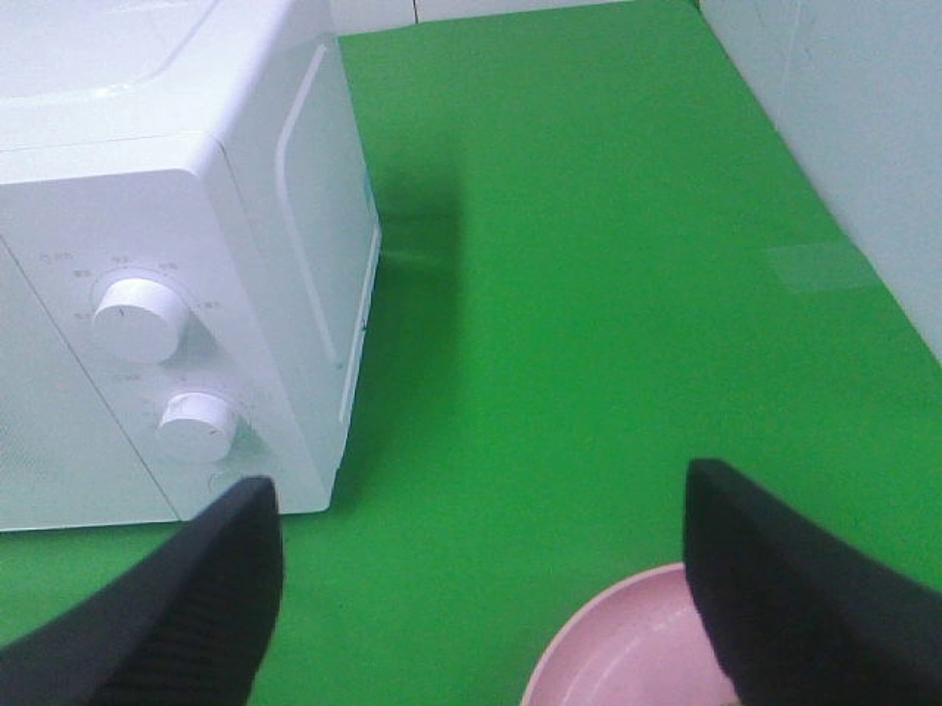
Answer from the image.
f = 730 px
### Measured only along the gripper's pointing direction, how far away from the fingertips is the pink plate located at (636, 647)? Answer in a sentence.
The fingertips would come level with the pink plate located at (636, 647) after a forward move of 15.6 cm.

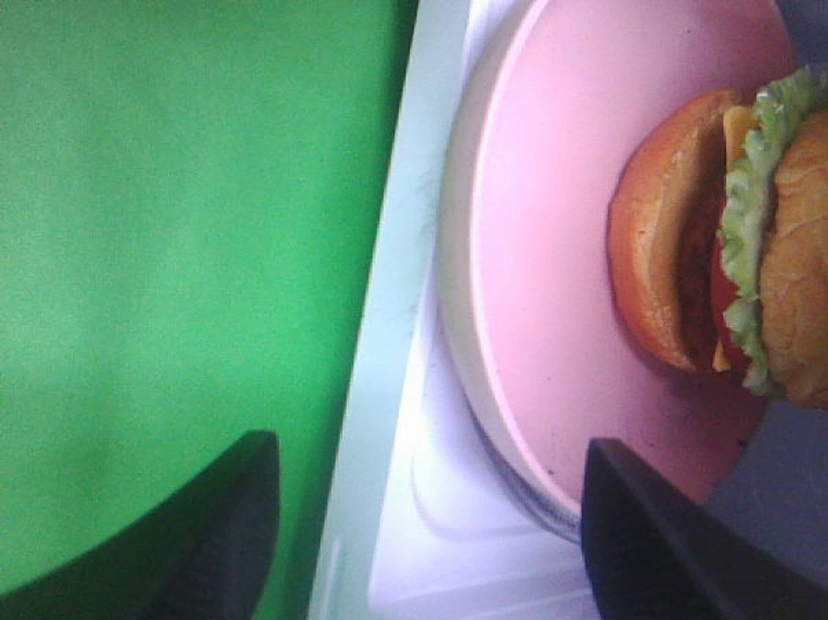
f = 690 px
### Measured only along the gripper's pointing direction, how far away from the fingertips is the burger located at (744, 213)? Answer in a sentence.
The fingertips would come level with the burger located at (744, 213) after a forward move of 9.7 cm.

